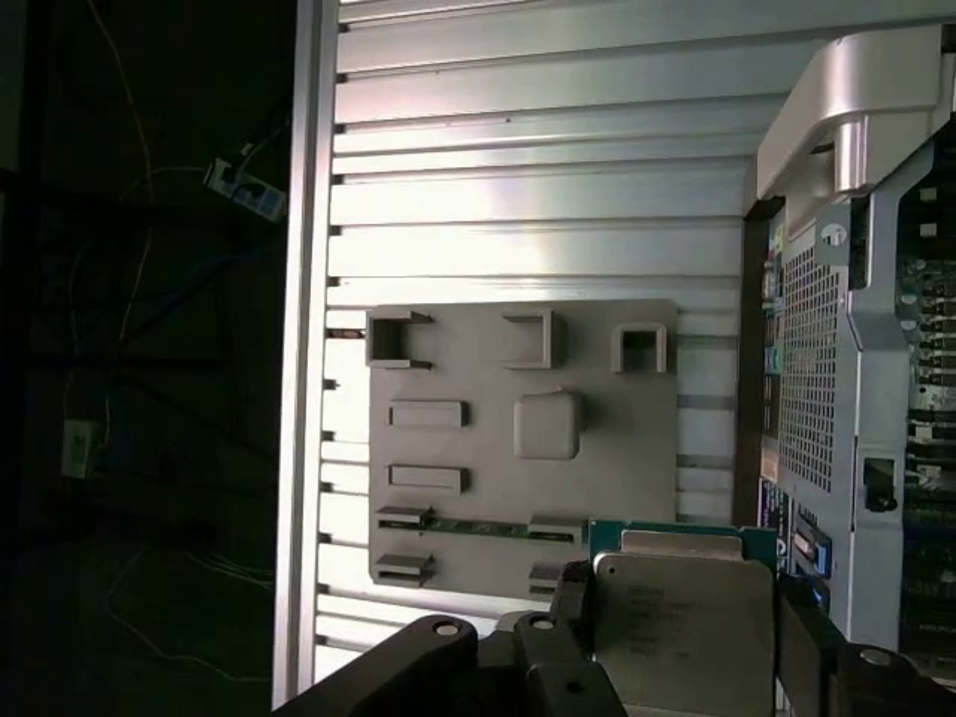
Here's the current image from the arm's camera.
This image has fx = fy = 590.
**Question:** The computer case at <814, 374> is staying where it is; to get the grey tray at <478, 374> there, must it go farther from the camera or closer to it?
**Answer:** Closer

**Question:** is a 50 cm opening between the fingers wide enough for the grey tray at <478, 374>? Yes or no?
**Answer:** Yes

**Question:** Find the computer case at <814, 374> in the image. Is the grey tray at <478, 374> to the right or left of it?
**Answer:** Left

